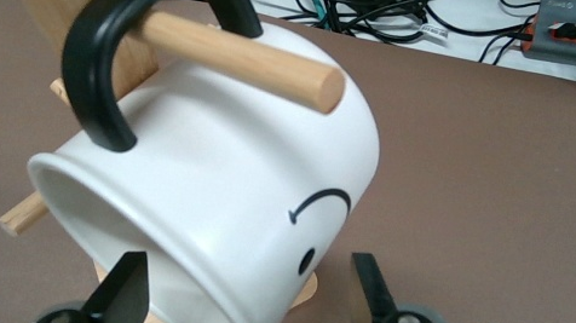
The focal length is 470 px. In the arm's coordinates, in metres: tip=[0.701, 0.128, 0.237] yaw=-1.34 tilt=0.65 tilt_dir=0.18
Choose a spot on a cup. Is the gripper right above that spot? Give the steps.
Cup: pixel (231, 229)
Going straight down, the gripper lands at: (247, 288)
Error right in the image ~ -0.004 m
Error up in the image ~ 0.005 m
Image right, in the arm's axes = (cos(yaw), sin(yaw)) = (cos(-1.34), sin(-1.34)) = (0.229, -0.973)
Image up, in the arm's axes = (-sin(yaw), cos(yaw)) = (0.973, 0.229)
Move = error right * image right + error up * image up = -0.004 * (0.229, -0.973) + 0.005 * (0.973, 0.229) = (0.004, 0.005) m
Target = tip + move = (0.701, 0.128) + (0.004, 0.005) = (0.705, 0.133) m
Distance to move = sqrt(0.004**2 + 0.005**2) = 0.006 m
Lined up (within 0.02 m)? 0.006 < 0.02, so yes
